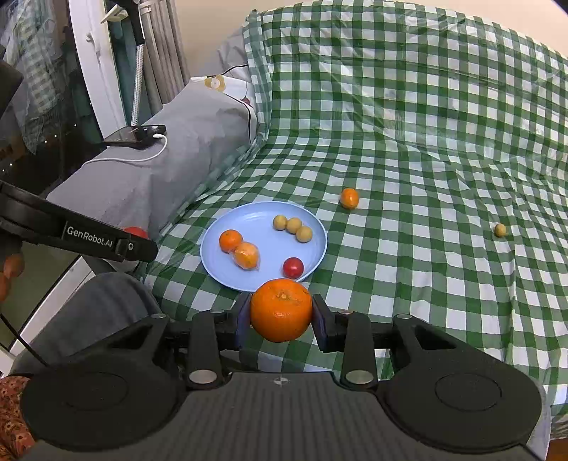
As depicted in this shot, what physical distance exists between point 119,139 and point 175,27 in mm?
806

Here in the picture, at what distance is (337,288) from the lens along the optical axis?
0.365m

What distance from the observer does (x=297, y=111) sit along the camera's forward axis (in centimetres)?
69.6

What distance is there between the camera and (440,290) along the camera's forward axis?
336mm

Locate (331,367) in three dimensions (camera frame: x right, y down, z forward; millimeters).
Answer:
(57, 153, 287)

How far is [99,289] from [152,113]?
85.6cm

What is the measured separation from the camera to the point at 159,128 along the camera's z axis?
0.448m

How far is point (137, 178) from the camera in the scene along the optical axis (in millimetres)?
401

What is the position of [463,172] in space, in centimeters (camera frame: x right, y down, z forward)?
(44.7, -16.3, 53.5)

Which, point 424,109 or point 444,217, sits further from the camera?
point 424,109

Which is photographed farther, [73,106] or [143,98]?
[73,106]

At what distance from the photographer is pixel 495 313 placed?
290 mm

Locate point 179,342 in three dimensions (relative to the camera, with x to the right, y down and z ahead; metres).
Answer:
(-0.037, 0.037, 0.086)

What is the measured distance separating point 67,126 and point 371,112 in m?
1.754

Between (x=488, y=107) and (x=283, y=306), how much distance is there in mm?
771

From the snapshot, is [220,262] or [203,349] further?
[220,262]

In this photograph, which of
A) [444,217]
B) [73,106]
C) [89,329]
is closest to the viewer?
[89,329]

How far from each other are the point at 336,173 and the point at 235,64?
47.1 cm

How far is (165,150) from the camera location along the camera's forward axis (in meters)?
0.449

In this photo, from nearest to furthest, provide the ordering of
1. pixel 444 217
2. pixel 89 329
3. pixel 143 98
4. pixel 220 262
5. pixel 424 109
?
pixel 89 329, pixel 220 262, pixel 444 217, pixel 424 109, pixel 143 98

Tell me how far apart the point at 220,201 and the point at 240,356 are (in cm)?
30.9

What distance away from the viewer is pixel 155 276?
407mm

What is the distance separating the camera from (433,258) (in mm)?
383
